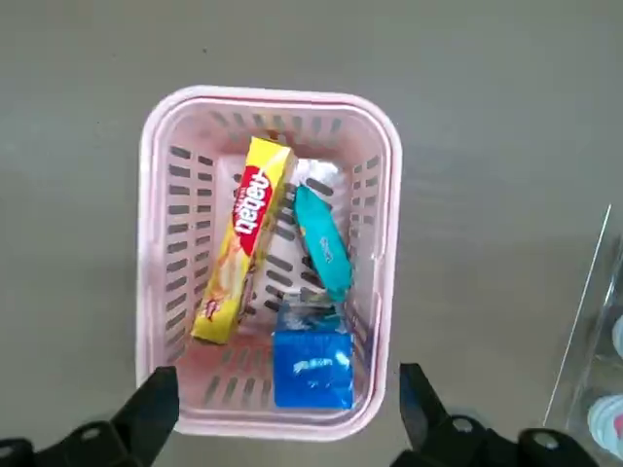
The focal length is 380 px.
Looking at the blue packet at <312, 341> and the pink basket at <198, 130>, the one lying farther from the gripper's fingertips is the pink basket.
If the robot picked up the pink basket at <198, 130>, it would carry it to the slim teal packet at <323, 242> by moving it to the right in the frame.
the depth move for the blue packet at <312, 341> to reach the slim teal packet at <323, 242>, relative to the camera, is farther
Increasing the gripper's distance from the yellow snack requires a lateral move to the right.
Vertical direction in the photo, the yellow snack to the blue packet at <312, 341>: down.
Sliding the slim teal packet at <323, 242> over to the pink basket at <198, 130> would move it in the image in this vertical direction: up.
